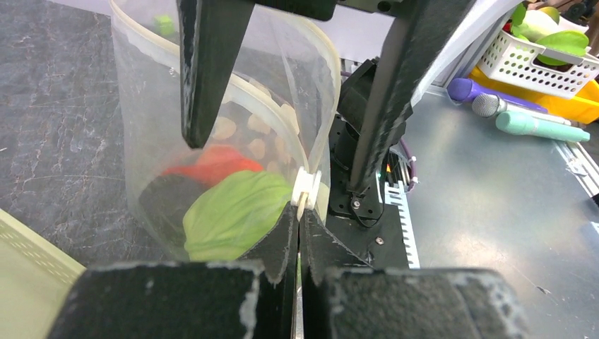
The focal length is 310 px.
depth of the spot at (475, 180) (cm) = 50
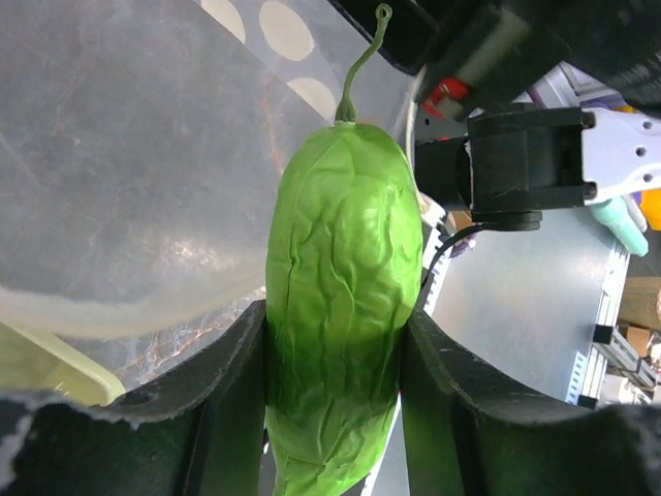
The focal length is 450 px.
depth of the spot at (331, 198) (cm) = 10
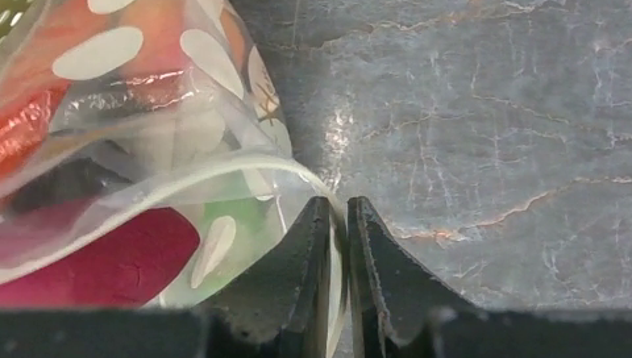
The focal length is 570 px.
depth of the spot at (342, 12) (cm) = 32
